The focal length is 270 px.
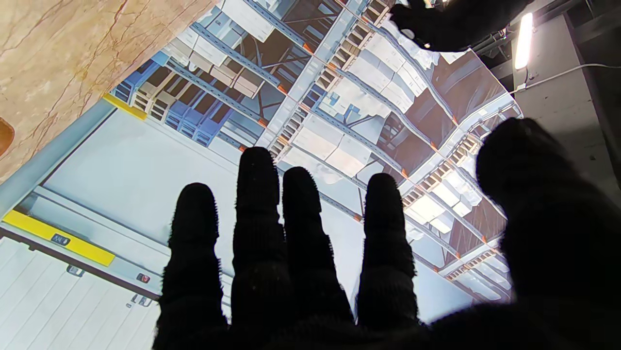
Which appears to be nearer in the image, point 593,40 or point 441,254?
point 441,254

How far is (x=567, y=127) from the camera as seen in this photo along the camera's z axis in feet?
9.44

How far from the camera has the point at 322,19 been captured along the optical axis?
2.241ft

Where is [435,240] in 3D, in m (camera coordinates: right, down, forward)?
(0.323, 0.169, 0.681)

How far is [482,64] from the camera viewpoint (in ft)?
3.38

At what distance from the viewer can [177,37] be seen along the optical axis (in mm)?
502

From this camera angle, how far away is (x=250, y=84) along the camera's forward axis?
0.54 m

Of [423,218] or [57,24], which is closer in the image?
[57,24]

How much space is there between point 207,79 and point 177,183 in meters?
0.21

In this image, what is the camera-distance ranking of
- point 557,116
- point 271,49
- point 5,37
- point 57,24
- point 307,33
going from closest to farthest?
point 5,37
point 57,24
point 271,49
point 307,33
point 557,116

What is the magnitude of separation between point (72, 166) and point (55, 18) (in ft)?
0.77

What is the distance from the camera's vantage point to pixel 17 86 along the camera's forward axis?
256 mm

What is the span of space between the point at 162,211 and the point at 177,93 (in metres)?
0.21

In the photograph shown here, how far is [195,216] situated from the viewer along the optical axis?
100 millimetres

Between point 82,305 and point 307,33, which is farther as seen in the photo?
point 307,33

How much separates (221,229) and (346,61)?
1.657 feet

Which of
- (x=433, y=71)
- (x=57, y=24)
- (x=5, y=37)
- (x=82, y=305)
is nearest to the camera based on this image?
(x=5, y=37)

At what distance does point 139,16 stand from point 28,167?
260 mm

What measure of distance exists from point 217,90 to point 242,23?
0.18 meters

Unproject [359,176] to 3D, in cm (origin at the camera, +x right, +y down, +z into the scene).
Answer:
(11.3, 0.5, 60.4)

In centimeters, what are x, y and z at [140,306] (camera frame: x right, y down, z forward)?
(-24.9, 19.4, 38.6)

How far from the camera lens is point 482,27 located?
0.778 ft

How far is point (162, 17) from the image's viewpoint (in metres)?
0.41
